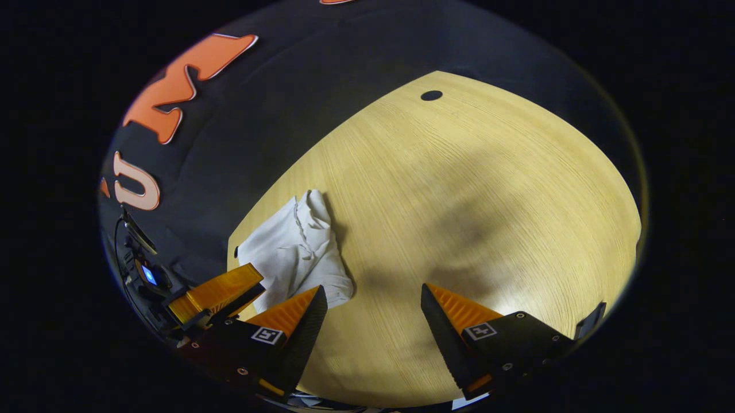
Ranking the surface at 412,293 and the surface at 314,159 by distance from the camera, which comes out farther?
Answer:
the surface at 314,159
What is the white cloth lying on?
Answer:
a light wooden table
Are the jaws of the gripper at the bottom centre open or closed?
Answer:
open
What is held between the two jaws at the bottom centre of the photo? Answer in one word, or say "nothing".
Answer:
nothing
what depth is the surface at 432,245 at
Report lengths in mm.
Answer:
roughly 215 millimeters
